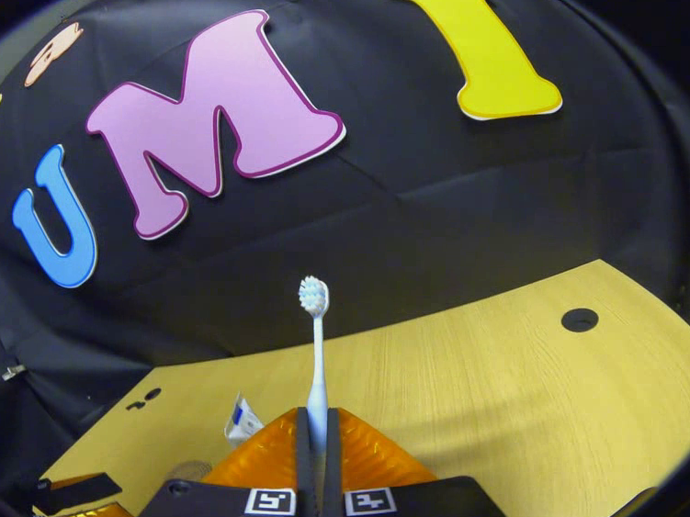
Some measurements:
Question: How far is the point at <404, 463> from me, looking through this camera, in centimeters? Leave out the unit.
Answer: 7.9

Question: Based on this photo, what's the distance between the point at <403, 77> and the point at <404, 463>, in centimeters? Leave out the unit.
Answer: 39.8

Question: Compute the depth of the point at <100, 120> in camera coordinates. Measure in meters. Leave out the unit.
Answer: 0.296

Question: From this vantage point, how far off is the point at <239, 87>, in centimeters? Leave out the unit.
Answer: 29.6

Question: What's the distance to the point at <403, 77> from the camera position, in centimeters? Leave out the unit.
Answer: 28.9

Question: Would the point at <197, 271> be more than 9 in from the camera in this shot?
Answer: Yes

